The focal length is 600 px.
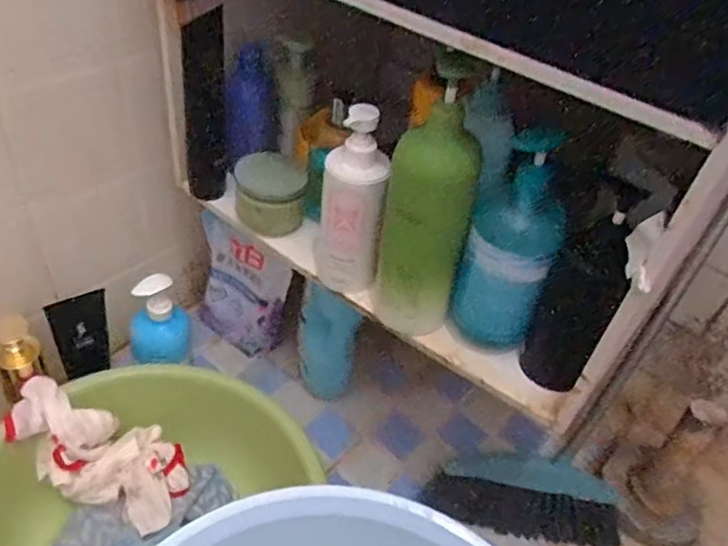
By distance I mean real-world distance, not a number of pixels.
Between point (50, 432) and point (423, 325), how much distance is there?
1.526 ft

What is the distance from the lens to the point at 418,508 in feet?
1.69

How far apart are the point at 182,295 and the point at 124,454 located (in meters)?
0.32

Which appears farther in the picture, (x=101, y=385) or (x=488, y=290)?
(x=101, y=385)

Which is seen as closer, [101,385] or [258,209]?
[258,209]

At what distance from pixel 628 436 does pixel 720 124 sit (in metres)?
0.83

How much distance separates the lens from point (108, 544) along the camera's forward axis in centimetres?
69.2

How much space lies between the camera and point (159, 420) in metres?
0.83

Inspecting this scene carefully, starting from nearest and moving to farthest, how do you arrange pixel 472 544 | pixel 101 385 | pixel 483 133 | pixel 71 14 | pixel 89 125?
pixel 472 544, pixel 483 133, pixel 71 14, pixel 89 125, pixel 101 385

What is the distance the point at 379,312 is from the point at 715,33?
1.291ft

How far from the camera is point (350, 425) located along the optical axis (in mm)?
937

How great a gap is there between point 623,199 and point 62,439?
661 mm

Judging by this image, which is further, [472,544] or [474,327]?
[474,327]

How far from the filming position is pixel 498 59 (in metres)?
0.45

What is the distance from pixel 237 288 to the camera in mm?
982

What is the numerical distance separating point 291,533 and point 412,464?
1.326 feet

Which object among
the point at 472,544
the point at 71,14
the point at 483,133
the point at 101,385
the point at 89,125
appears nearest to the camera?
the point at 472,544

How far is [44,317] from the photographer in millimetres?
772

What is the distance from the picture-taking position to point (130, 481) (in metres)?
0.72

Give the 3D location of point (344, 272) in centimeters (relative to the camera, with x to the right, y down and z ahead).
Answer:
(-2.3, 0.0, 66.6)

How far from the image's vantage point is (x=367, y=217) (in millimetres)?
606

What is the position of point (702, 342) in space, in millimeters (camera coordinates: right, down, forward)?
(521, 110, 946)

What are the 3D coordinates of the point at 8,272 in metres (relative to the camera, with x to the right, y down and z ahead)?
(-0.431, 0.000, 0.718)
